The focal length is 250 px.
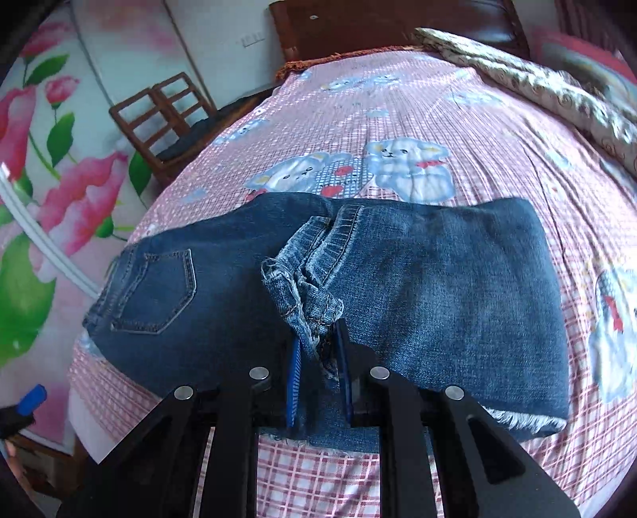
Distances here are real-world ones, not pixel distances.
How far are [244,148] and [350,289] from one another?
18.87 inches

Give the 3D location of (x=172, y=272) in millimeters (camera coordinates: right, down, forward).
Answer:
(-166, 6, 244)

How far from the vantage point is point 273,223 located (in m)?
0.241

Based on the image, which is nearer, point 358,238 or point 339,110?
point 358,238

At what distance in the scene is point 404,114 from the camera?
1.301ft

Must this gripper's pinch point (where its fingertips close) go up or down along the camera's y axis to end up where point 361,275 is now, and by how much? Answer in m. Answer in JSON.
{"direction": "up", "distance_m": 0.031}

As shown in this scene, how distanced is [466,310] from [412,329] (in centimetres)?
3.5

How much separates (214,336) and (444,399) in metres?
0.172

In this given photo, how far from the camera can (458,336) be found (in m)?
0.115

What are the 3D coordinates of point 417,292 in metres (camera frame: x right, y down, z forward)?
(0.058, 0.015, 0.137)

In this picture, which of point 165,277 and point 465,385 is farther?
point 165,277

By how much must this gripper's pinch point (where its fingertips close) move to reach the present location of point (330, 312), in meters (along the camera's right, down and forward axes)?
(0.004, -0.015, -0.016)

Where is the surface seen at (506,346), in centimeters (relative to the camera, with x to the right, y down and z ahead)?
(10.4, 4.4, 10.3)

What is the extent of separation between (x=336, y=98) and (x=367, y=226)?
1.962 ft

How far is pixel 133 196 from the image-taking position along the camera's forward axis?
43.15 inches

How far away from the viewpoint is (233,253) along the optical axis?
0.233 m

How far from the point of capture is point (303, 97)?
27.01 inches

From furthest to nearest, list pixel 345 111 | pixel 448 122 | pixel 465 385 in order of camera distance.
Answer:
pixel 345 111 → pixel 448 122 → pixel 465 385

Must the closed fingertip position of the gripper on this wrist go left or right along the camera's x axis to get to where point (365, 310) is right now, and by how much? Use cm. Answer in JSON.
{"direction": "right", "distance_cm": 2.6}

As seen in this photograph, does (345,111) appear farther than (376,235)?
Yes

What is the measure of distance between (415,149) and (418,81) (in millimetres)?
503

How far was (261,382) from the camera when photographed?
71 millimetres

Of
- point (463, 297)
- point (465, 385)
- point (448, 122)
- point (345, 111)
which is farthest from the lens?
point (345, 111)

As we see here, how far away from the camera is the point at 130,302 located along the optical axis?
0.771 feet

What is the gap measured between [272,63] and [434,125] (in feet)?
5.628

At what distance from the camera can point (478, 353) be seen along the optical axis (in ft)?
0.350

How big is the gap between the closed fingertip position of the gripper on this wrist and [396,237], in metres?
0.085
